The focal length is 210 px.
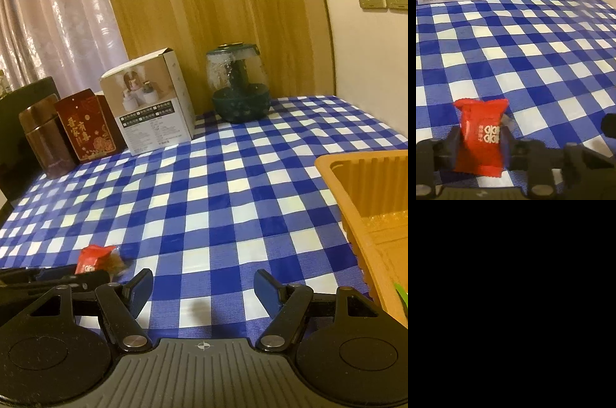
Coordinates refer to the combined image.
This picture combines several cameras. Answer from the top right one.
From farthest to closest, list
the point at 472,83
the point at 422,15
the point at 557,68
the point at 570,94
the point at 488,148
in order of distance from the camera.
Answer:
the point at 422,15 > the point at 557,68 > the point at 570,94 > the point at 472,83 > the point at 488,148

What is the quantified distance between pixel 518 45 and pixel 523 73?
61mm

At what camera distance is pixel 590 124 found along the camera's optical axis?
0.224 metres

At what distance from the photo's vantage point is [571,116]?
0.228m

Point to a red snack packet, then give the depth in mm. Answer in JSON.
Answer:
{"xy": [480, 138], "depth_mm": 151}

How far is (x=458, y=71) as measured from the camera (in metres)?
0.239

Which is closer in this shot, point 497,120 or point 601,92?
point 497,120

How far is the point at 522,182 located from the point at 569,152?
0.086 metres

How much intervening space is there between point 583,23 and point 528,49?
0.188m

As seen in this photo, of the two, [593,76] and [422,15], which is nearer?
[593,76]

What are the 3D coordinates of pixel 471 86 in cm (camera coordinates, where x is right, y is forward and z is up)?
(-4.9, 22.8, 1.5)

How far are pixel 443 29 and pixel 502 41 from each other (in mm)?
94

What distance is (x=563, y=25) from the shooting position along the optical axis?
37.8cm

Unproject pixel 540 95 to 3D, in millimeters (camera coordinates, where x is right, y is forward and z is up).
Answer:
(28, 239, 5)

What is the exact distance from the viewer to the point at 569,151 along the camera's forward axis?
9.4 centimetres

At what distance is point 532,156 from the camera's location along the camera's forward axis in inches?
3.49

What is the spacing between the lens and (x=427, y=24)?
0.295 metres

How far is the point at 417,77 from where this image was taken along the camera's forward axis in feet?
0.710
